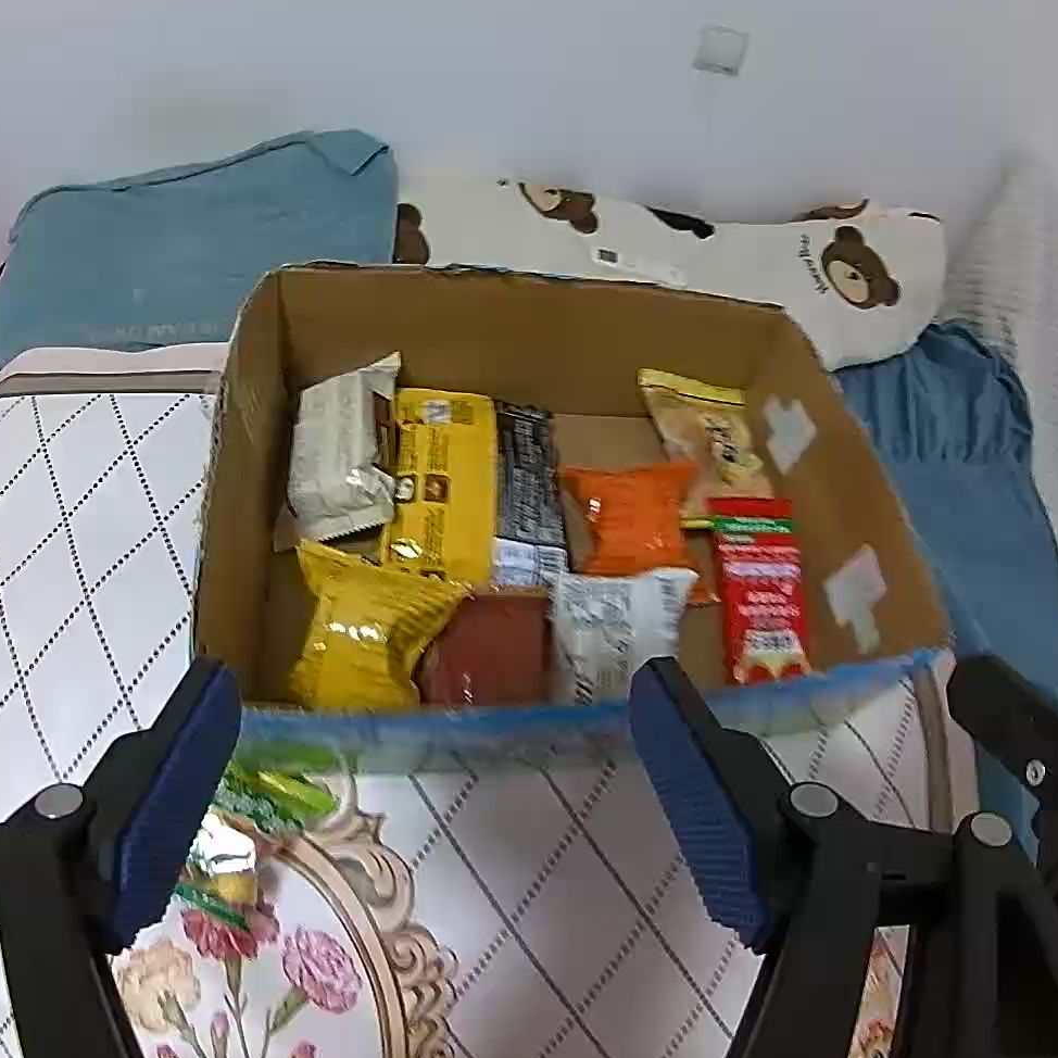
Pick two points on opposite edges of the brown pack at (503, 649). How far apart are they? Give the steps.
Physical size ≈ 5.9 cm
Opposite edges: (429, 651), (551, 648)
Size in pixels = √((551 - 429)² + (651 - 648)²) = 122 px
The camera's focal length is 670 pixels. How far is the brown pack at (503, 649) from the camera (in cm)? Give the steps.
Depth = focal length · physical size / size in pixels = 670 · 5.9 / 122 = 32.4 cm
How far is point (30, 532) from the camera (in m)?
0.350
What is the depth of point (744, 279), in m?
0.946
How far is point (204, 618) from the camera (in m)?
0.221
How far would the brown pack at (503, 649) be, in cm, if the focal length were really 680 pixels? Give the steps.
Depth = focal length · physical size / size in pixels = 680 · 5.9 / 122 = 32.9 cm
